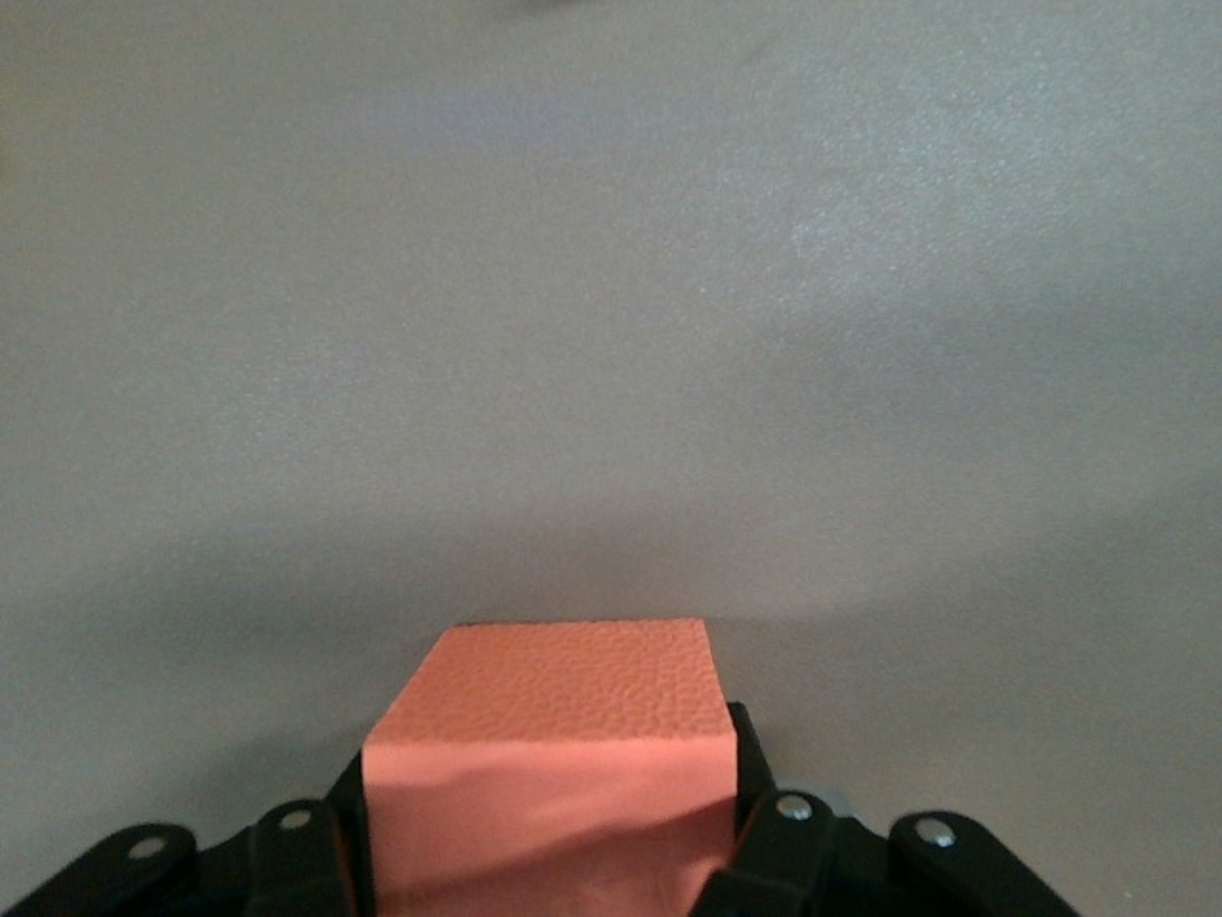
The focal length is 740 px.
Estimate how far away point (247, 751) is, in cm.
18.3
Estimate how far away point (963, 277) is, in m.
0.164
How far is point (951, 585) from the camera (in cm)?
17.1
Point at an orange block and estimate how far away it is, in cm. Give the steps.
Position in the image: (548, 765)
Opposite edges: (365, 775), (734, 766)
Size in the image = sqrt((734 - 365)^2 + (775 - 766)^2) = 369 px
Real size ≈ 6.0 cm
Distance from the camera = focal length * real size / size in the image = 740 * 6.0 / 369 = 12.0 cm
